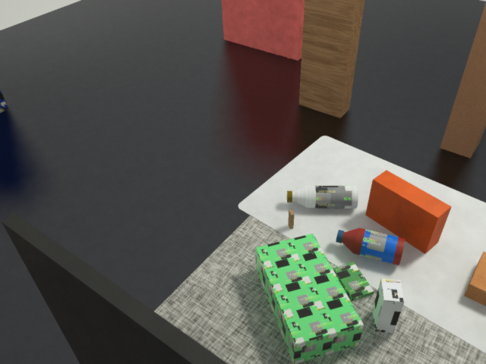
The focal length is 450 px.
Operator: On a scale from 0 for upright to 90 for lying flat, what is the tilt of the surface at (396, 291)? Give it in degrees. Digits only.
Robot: 90
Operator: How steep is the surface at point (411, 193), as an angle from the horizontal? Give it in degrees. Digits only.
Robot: 0
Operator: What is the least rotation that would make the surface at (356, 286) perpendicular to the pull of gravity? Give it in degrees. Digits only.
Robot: 0
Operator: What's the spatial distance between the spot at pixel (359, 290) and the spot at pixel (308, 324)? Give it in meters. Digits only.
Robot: 0.184
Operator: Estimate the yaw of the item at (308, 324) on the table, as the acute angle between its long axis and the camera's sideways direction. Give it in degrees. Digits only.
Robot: 74
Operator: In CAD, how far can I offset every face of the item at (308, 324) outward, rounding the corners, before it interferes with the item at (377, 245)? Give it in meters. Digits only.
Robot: 0.060
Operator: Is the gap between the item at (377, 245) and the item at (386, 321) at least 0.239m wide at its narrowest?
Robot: No.
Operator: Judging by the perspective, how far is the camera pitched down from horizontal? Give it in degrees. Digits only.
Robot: 41
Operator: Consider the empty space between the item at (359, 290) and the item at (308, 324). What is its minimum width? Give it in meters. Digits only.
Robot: 0.027
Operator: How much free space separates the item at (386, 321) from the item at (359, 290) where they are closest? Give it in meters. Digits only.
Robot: 0.033
